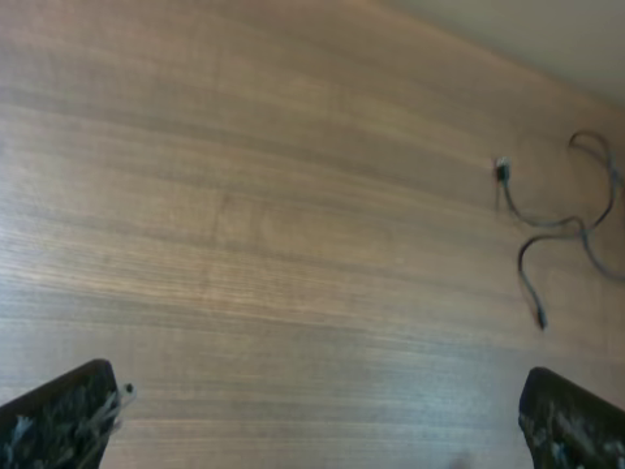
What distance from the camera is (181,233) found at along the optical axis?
348 millimetres

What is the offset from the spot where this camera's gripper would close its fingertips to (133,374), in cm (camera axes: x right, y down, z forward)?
(-13.2, 6.8, 21.5)

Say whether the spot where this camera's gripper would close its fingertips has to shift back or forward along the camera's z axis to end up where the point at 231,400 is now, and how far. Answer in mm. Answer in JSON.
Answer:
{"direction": "forward", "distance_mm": 234}

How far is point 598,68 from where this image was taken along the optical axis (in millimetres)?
588

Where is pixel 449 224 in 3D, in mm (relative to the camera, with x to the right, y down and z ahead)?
(149, -11, 453)

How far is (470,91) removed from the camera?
521mm

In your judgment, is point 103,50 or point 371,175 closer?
point 103,50

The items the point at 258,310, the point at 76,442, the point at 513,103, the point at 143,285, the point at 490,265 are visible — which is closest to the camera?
the point at 76,442

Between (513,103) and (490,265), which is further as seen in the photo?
(513,103)

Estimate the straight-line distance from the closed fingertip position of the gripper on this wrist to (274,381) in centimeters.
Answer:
26.6

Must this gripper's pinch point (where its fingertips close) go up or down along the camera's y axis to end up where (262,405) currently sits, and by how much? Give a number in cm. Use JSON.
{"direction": "down", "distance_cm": 10.2}

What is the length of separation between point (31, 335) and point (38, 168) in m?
0.12

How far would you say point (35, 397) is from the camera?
7.3 centimetres

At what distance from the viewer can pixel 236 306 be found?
0.35 meters

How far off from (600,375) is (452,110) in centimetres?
35.8

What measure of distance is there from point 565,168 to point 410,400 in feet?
1.26

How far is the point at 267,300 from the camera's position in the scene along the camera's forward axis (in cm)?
36.0

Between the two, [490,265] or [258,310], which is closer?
[258,310]

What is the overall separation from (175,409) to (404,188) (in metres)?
0.30

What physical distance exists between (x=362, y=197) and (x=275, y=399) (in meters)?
0.20

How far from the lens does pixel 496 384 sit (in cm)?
42.3

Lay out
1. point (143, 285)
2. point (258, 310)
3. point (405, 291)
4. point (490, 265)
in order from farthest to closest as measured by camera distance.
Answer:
point (490, 265), point (405, 291), point (258, 310), point (143, 285)

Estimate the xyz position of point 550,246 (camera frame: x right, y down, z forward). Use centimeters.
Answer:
(28.9, 1.5, 50.3)

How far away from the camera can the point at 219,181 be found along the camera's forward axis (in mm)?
371

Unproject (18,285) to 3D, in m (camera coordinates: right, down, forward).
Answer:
(-0.205, 0.036, 0.298)

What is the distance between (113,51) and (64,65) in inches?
1.64

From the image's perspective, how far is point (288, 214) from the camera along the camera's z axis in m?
0.39
